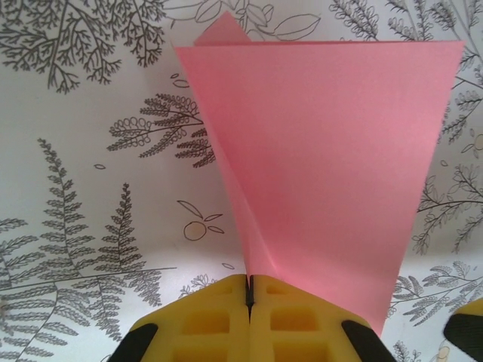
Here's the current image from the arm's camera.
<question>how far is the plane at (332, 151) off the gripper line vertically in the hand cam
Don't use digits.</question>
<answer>Up four centimetres</answer>
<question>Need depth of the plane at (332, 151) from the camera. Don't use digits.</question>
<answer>Ten centimetres</answer>
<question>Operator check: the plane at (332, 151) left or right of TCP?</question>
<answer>Right</answer>
